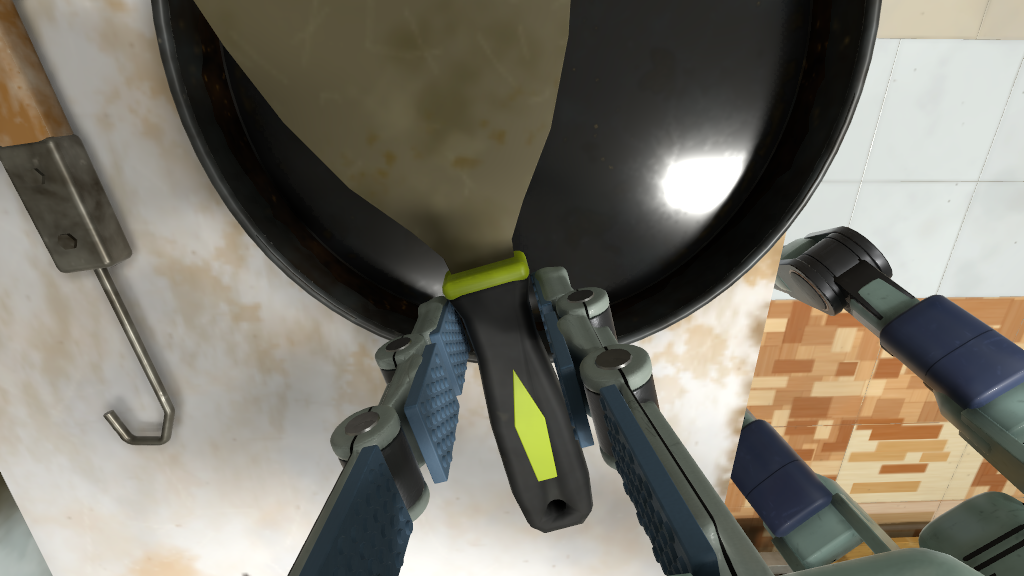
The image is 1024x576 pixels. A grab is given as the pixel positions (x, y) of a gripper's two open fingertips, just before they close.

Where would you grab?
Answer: [[125, 354], [186, 366]]

